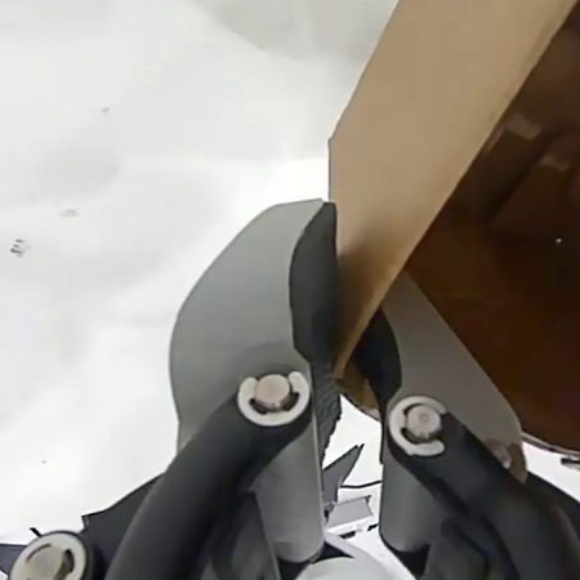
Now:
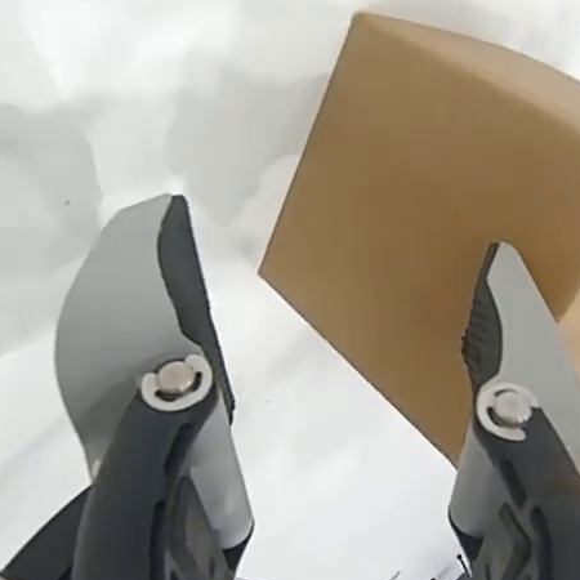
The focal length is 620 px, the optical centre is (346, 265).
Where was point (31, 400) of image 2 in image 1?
[134, 180]
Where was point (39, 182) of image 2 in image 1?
out of view
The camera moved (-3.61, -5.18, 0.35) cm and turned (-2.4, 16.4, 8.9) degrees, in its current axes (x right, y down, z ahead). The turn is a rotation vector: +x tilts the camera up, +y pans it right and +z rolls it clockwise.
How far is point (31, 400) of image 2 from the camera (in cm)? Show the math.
In image 1: (134, 180)
Lens distortion: small
With the camera's turn undone = (134, 180) rotated by (2.4, -16.4, -8.9) degrees = (-110, 192)
Shift in y = 192 - 400 = -208 px
Pixels from centre = 192 - 265 = -73 px
Depth = (focal length * move down - pixels from centre * move ahead) / shift = (620 * (-5.18) - (-73) * 0.35) / (-208) = (-3211.6 - (-25.55)) / (-208) = -3186.05 / (-208) = 15.3 cm
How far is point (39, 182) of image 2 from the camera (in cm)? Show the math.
In image 1: out of view, so can't triangulate
Depth ~ 11.9 cm
